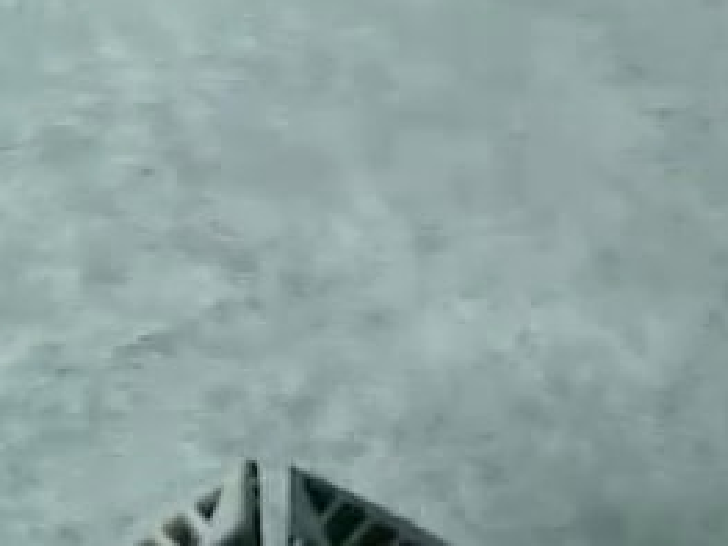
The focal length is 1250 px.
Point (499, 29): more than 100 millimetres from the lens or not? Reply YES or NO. YES
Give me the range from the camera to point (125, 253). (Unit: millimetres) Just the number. 244
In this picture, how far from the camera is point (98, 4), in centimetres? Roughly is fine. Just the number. 28
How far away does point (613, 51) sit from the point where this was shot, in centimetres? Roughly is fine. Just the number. 25
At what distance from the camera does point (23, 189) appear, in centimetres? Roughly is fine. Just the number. 26
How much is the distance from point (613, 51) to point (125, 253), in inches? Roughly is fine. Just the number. 4
